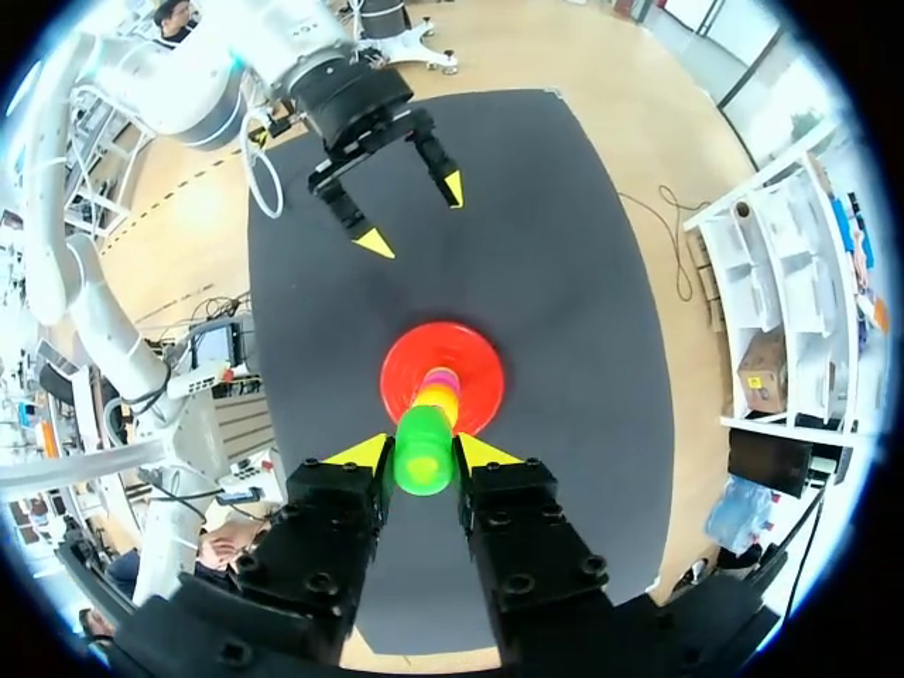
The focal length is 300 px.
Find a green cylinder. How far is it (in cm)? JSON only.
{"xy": [421, 459], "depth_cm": 11.3}
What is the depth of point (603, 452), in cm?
39.1
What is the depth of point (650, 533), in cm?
36.2
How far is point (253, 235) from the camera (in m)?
0.454
